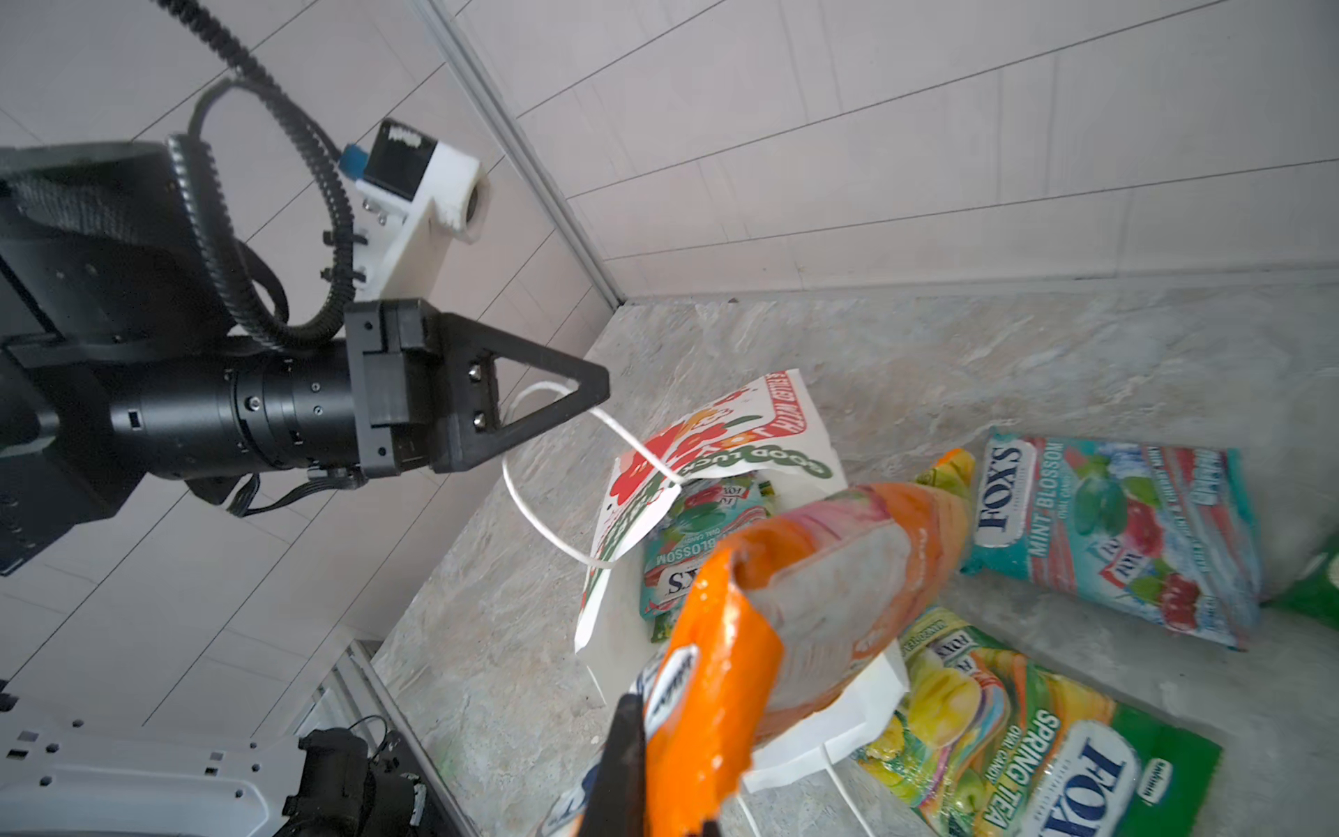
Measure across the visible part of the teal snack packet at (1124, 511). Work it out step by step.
Physical size ≈ 12.3 cm
Endpoints: (1109, 606), (1136, 443)
Apparent size = sqrt((1136 - 1109)^2 + (606 - 443)^2) = 165 px
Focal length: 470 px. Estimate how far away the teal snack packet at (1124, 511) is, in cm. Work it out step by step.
Distance = focal length * physical size / apparent size = 470 * 12.3 / 165 = 35.0 cm
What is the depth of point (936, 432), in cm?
45.5
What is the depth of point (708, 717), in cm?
7.4
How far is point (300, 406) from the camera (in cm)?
20.3
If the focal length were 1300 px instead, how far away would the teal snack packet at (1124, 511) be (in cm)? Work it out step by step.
Distance = focal length * physical size / apparent size = 1300 * 12.3 / 165 = 96.9 cm
